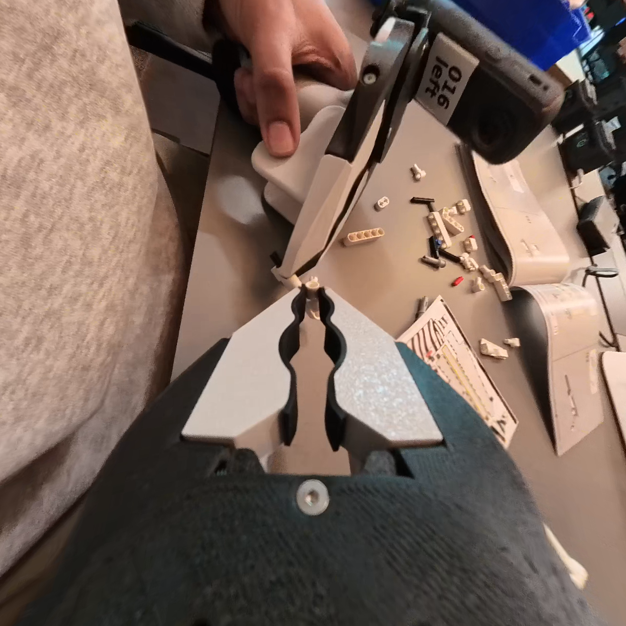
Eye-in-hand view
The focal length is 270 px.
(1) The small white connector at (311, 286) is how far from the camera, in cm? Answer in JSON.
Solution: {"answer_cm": 14.8}
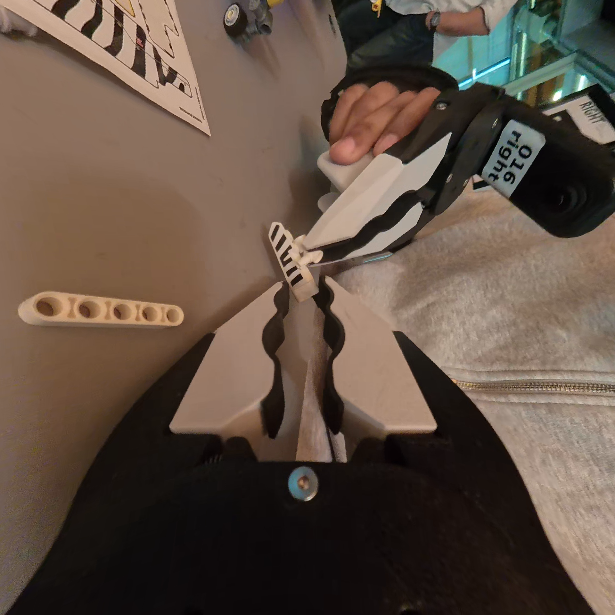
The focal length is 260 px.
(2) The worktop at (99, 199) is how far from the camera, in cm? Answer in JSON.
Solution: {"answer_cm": 8.4}
